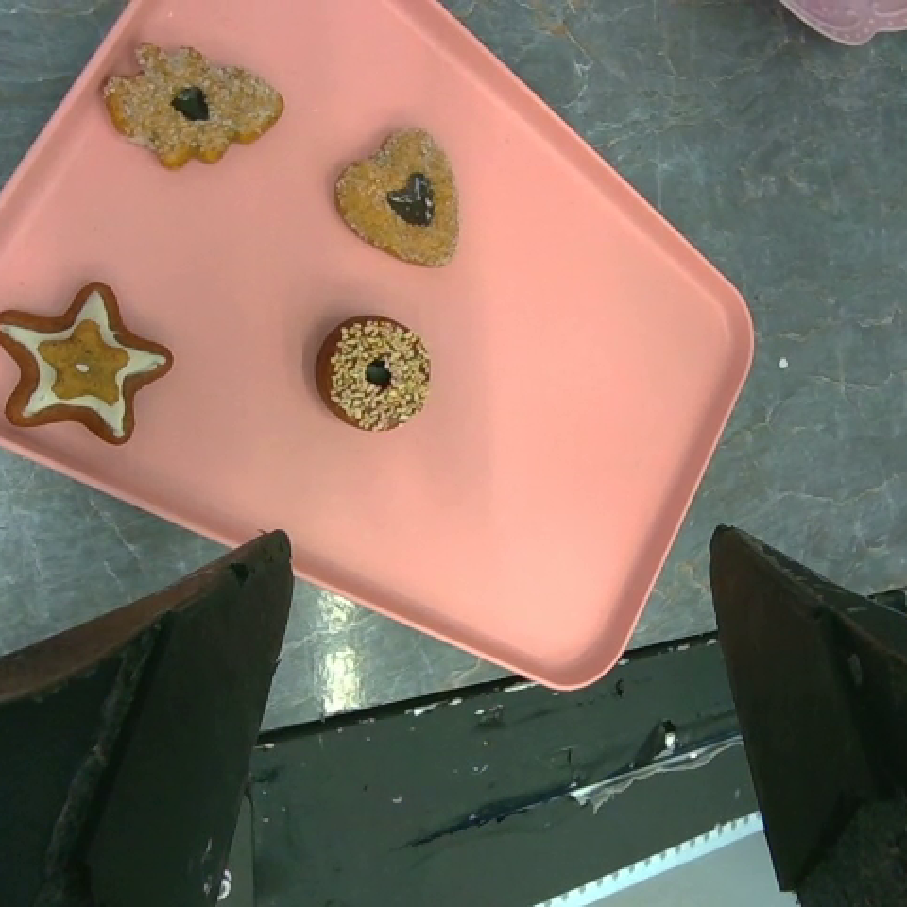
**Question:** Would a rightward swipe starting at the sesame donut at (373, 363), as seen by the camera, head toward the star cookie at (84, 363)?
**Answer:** no

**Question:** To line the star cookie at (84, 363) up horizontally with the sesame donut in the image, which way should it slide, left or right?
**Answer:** right

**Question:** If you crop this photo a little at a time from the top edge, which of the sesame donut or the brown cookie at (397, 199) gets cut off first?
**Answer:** the brown cookie

